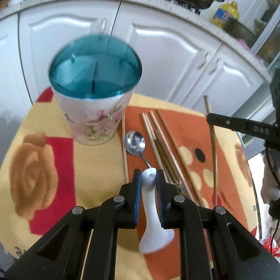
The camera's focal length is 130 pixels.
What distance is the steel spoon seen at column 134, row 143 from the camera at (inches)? 8.6 inches.
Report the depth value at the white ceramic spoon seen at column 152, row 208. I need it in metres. Roughly 0.121 metres.
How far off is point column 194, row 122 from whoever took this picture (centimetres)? I'd estimate 32.2 centimetres.
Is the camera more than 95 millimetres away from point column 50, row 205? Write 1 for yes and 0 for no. 1
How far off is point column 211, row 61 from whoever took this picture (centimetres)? Maybe 47.9 centimetres.
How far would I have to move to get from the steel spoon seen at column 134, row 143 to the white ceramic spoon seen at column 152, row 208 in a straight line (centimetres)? About 11.7 centimetres, straight-line.
